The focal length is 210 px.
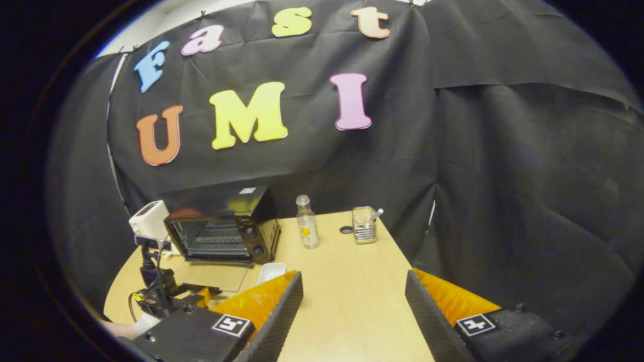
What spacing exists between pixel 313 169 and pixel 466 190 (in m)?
0.70

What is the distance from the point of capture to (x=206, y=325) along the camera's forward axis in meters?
0.06

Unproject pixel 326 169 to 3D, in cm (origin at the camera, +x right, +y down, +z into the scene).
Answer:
(2.1, -5.8, 92.8)

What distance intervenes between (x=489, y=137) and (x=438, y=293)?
2.495 feet

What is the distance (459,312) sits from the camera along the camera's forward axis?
0.224 feet

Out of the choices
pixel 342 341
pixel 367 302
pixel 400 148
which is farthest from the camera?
pixel 400 148

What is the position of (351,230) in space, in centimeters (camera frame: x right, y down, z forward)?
(10.4, 20.5, 71.7)

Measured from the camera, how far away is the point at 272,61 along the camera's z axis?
0.78 m

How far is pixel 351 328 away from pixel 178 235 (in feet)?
1.99

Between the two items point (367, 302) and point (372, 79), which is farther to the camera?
point (372, 79)

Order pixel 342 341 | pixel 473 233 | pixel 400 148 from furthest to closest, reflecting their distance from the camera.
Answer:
pixel 400 148 → pixel 473 233 → pixel 342 341

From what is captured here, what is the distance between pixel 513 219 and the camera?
46.3 cm

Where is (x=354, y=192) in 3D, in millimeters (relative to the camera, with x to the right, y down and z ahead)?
(154, 64, 966)

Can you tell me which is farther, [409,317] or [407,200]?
[407,200]

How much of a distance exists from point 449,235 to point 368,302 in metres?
0.73

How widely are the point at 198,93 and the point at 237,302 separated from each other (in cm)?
102.9

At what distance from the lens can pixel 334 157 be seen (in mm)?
916

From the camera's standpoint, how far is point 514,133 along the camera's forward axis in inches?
16.87

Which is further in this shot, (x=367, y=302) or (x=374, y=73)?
(x=374, y=73)

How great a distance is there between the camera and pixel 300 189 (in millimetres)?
945

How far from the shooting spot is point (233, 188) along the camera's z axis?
0.88 metres

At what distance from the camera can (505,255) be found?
48.0 centimetres

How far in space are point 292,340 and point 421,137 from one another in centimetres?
103.3
